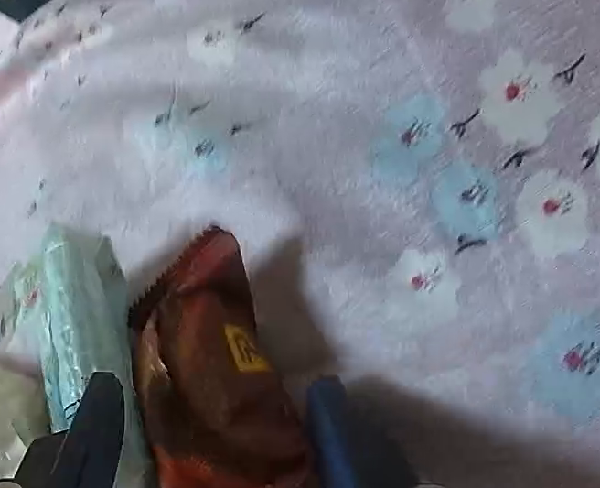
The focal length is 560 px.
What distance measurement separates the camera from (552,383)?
105 millimetres

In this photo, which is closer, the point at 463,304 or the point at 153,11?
the point at 463,304

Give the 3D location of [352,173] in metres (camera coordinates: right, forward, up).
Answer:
(0.014, 0.149, 0.019)

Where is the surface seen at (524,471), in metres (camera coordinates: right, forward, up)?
(0.047, 0.102, -0.045)

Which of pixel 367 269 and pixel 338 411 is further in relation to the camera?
pixel 367 269

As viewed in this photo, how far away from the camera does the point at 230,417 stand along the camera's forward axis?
0.114m

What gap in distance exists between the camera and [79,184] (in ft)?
0.740

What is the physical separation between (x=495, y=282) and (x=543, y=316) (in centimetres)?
1.4

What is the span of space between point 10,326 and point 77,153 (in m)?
0.083

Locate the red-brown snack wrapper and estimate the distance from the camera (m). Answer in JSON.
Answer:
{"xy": [210, 389], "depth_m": 0.117}

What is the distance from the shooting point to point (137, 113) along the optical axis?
0.214 meters

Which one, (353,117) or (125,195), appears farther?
(125,195)

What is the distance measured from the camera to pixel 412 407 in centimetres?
12.0

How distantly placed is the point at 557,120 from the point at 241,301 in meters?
0.088

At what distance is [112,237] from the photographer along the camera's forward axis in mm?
199

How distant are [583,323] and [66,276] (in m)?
0.128

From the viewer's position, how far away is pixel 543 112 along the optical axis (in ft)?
0.405

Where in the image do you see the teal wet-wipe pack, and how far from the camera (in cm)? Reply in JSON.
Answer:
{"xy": [84, 325], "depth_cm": 13.6}

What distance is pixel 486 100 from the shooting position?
0.133 m
